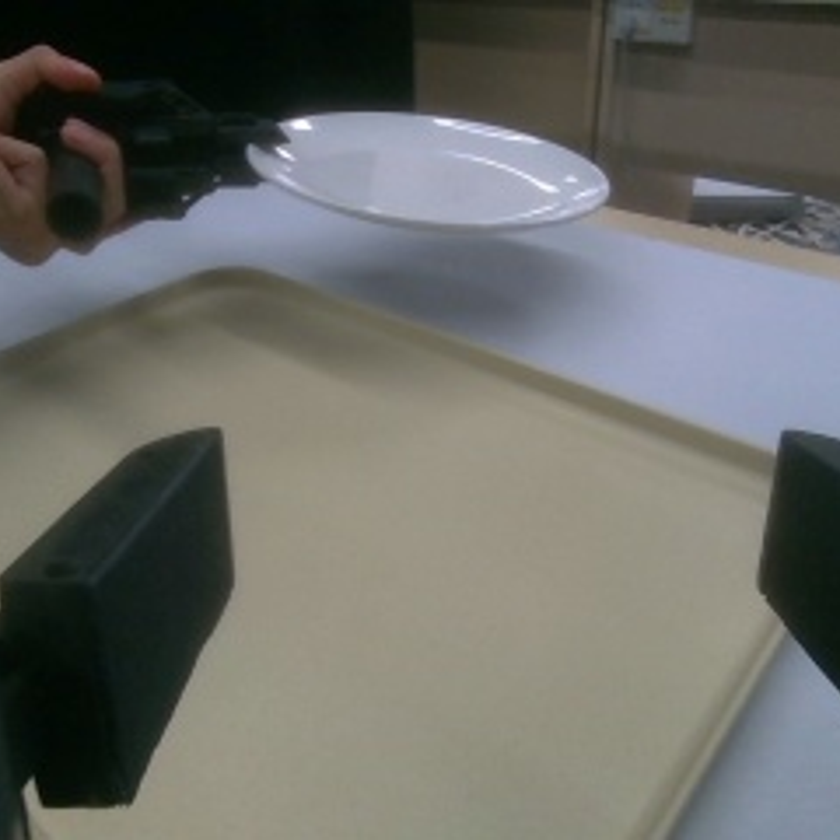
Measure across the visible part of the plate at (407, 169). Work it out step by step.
True size: about 21.0 cm
Edge pixels: (249, 152), (608, 192)
Size in pixels = sqrt((608 - 249)^2 + (192 - 152)^2) = 361 px
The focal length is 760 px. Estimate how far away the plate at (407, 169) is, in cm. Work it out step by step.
Depth = focal length * true size / size in pixels = 760 * 21.0 / 361 = 44.2 cm
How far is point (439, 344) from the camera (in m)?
0.413
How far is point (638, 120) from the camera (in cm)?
169.9
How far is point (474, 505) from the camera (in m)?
0.322
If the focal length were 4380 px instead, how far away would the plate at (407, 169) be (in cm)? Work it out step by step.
Depth = focal length * true size / size in pixels = 4380 * 21.0 / 361 = 254.8 cm
